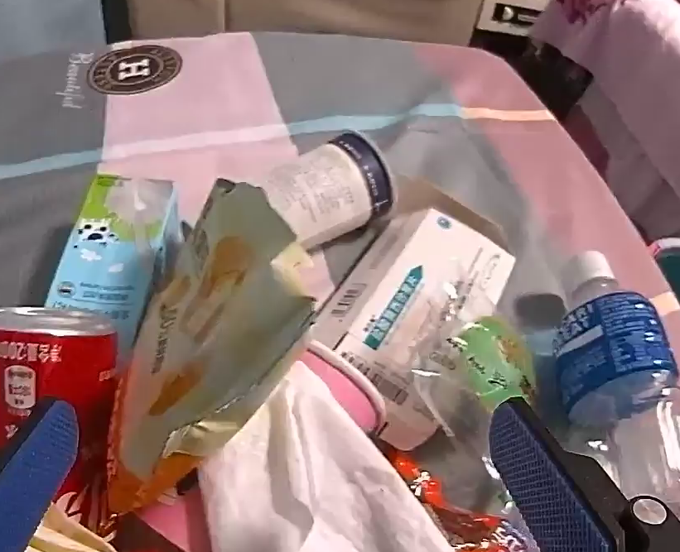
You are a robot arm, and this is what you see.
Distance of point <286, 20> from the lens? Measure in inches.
Roughly 43.0in.
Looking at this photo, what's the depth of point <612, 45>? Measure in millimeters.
Roughly 668mm.
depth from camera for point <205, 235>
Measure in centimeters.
Roughly 18.5cm.
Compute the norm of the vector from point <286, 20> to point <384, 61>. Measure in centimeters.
Roughly 78.3cm.
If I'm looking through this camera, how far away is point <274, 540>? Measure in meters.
Roughly 0.143m.
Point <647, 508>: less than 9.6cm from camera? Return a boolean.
True
